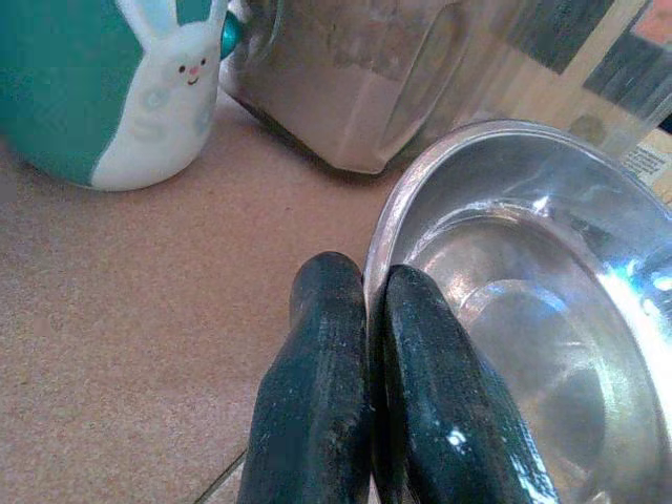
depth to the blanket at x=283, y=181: no blanket visible
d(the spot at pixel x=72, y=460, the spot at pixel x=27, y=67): 113 mm
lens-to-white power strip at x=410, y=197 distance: not visible
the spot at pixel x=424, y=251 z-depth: 145 mm
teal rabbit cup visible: yes
